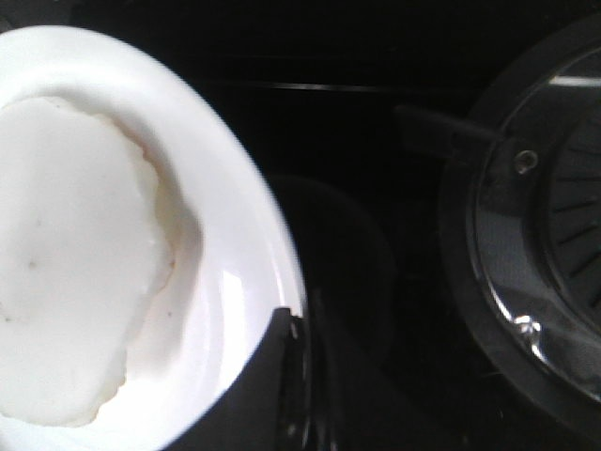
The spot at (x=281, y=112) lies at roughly 23.7 cm from the camera.
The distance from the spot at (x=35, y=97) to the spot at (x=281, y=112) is 12.1 cm.
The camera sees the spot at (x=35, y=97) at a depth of 14.2 cm.
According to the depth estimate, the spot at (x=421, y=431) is 6.4 cm from the camera.
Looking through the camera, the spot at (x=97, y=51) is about 12.5 cm away.
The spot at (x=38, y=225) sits 13.9 cm from the camera.
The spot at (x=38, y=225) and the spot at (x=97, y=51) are 5.5 cm apart.
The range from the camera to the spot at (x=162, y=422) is 13.8 cm.
